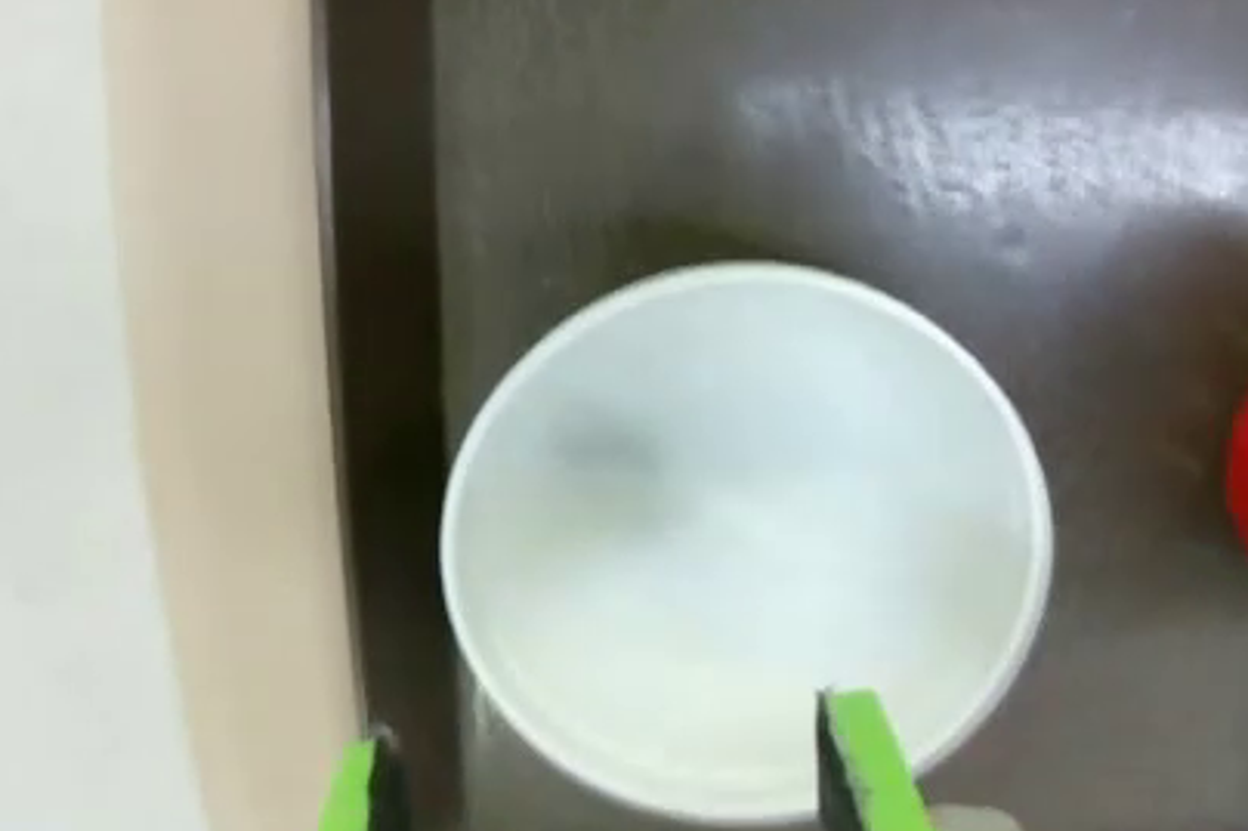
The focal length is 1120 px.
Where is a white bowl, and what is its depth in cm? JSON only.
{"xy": [746, 492], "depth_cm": 24.3}
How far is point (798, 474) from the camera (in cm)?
23.8
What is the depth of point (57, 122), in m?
0.248
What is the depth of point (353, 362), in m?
0.231
